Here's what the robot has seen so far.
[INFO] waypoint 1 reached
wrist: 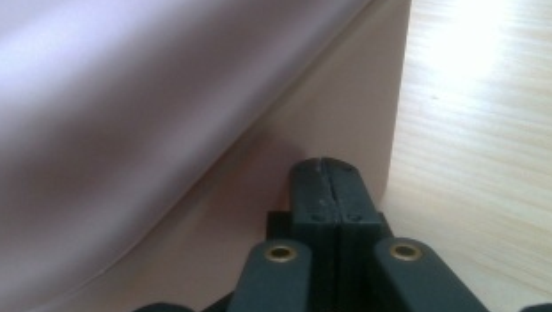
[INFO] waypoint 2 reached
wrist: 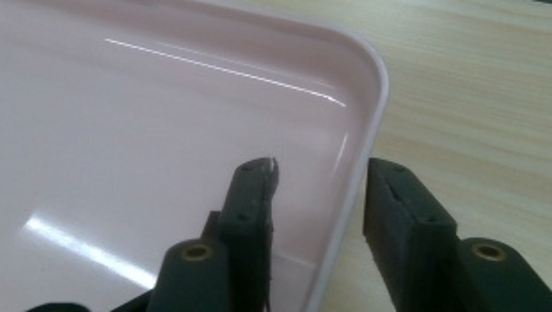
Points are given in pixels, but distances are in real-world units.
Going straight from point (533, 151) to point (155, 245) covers 20.0 cm.
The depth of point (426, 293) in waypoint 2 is 7.5 cm.
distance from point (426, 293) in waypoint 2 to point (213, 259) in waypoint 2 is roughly 4.2 cm
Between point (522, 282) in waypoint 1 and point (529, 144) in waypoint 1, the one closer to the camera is point (522, 282) in waypoint 1.
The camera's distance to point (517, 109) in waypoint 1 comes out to 23.6 cm.
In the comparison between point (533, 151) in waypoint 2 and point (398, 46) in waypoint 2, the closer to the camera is point (533, 151) in waypoint 2.
